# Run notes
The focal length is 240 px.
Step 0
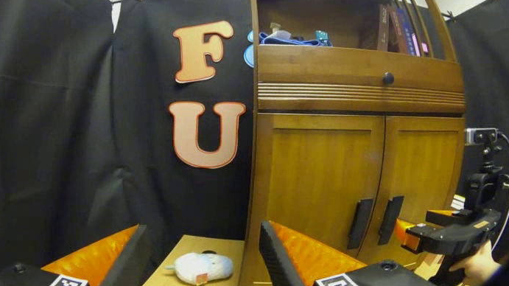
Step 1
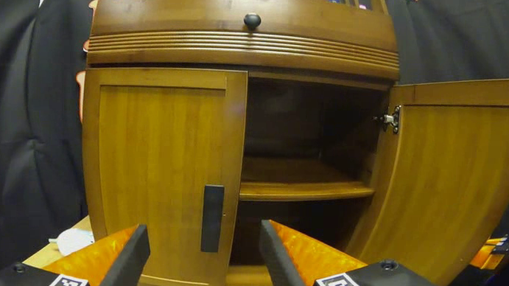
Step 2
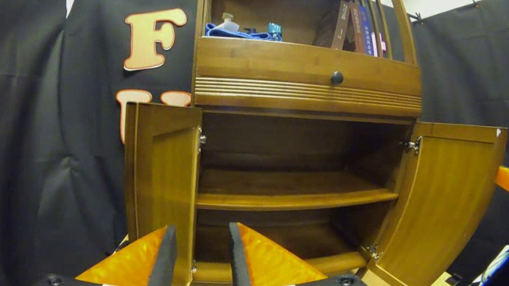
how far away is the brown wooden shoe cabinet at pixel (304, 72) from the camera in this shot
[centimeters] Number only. 44.6
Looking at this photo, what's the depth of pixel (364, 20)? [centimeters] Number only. 66.0
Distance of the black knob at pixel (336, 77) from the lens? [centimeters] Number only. 44.4
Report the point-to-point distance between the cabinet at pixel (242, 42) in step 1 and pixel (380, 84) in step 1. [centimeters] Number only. 27.2
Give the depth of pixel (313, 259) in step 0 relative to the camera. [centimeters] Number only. 10.7
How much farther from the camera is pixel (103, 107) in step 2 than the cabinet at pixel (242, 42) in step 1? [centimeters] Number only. 54.2
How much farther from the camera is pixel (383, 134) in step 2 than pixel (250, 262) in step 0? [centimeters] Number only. 18.6
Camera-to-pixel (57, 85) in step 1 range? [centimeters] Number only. 76.0
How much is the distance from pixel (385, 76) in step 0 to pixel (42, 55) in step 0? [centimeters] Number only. 98.0
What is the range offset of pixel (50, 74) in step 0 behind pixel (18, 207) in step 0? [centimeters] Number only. 14.7
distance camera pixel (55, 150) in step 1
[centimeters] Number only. 78.5
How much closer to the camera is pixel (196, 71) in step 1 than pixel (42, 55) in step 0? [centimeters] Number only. 14.1
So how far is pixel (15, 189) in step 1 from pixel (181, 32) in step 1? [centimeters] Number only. 102.2
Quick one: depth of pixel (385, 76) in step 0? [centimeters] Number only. 43.6
